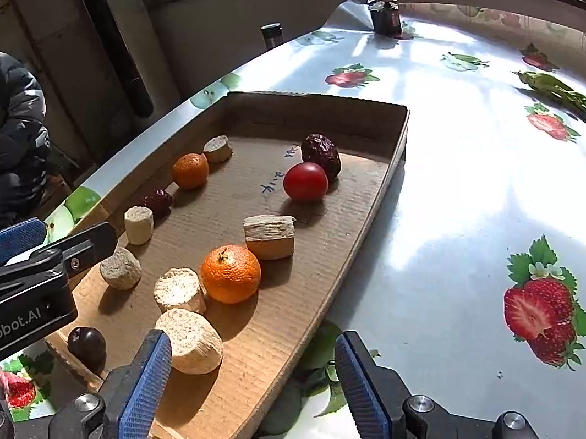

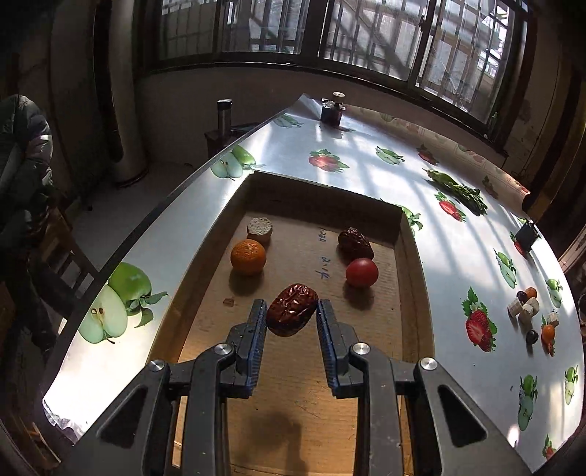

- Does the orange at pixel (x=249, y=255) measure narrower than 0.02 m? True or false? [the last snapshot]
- False.
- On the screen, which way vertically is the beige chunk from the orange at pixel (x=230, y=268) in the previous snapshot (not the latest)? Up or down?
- Down.
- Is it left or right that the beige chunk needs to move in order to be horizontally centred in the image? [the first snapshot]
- Right.
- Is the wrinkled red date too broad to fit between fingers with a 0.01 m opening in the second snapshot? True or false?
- True.
